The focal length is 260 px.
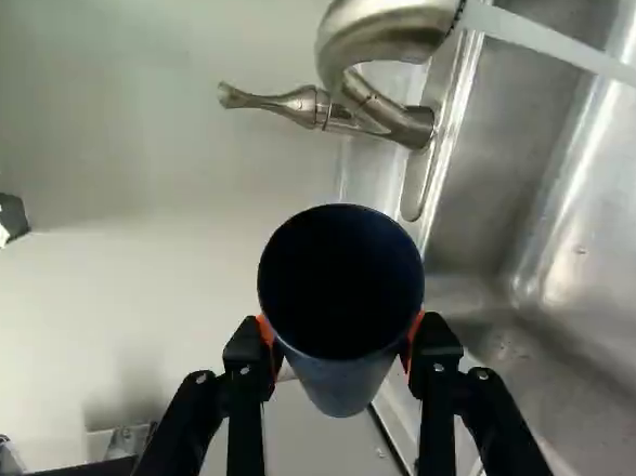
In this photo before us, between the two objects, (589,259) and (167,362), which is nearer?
(589,259)

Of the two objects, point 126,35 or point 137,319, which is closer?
point 126,35

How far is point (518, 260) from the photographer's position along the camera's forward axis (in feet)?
1.29

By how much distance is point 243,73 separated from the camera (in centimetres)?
38.3

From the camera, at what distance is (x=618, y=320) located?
0.29 m

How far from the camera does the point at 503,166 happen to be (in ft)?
1.16

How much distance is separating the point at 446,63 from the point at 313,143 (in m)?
0.21

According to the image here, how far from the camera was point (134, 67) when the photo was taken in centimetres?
35.2

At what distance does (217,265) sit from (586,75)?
612 millimetres

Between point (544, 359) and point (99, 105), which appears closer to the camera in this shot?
point (544, 359)

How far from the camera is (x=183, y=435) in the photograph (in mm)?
95

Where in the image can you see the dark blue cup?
[344, 395]

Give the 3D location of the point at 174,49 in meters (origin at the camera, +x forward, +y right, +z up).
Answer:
(0.356, -0.180, 0.238)

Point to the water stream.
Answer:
(568, 48)

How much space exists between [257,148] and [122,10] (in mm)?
209

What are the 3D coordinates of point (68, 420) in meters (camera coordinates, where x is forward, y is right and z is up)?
(0.481, -0.464, -0.340)

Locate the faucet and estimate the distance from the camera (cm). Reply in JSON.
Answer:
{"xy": [389, 35], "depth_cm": 13.9}

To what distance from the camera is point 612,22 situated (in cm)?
29.9

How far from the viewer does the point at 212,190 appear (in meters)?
0.42

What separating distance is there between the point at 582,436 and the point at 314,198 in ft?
1.46
